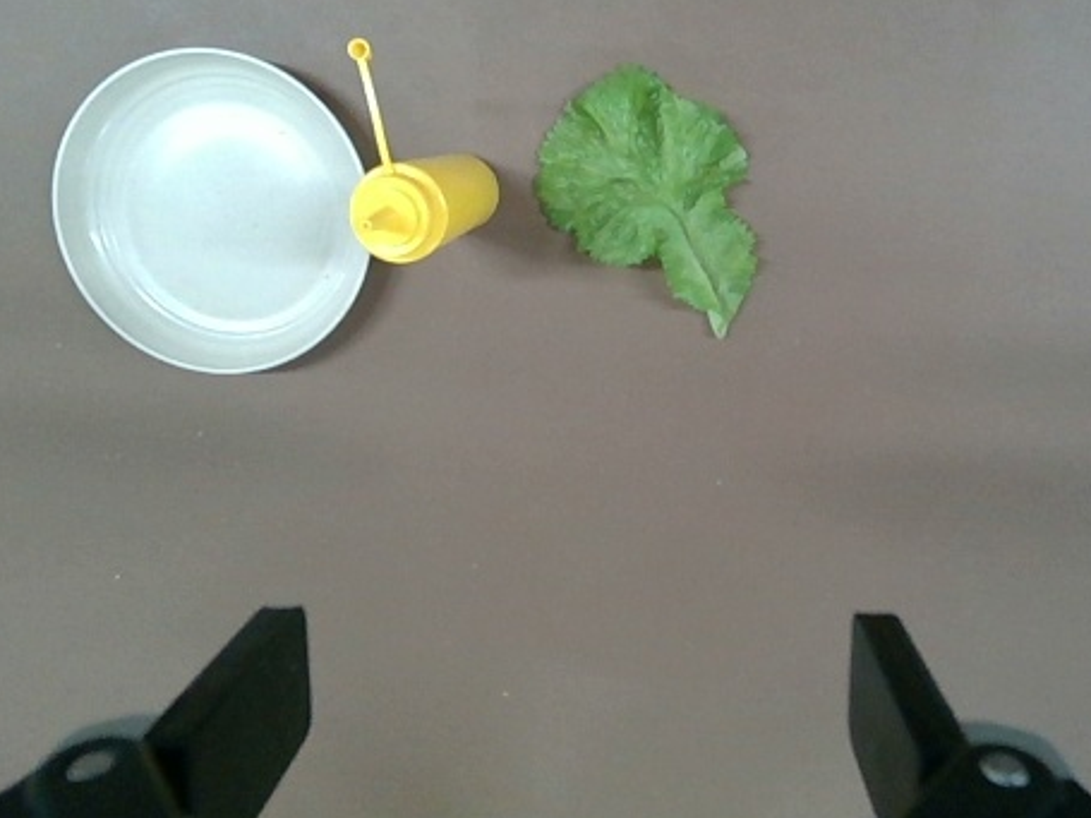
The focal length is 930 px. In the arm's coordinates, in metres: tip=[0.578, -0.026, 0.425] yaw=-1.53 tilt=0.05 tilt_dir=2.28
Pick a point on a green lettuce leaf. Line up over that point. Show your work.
Green lettuce leaf: pixel (639, 161)
Where the gripper would land: (653, 290)
Error right in the image ≈ -0.008 m
Error up in the image ≈ 0.081 m
Image right, in the arm's axes = (cos(yaw), sin(yaw)) = (cos(-1.53), sin(-1.53)) = (0.041, -0.999)
Image up, in the arm's axes = (-sin(yaw), cos(yaw)) = (0.999, 0.041)
Move = error right · image right + error up · image up = -0.008 · (0.041, -0.999) + 0.081 · (0.999, 0.041) = (0.081, 0.011) m
New position = tip + move = (0.578, -0.026) + (0.081, 0.011) = (0.659, -0.015) m
Distance to move = √(0.081² + 0.011²) = 0.082 m
Lined up already (within 0.02 m)? 0.082 ≥ 0.02, so no
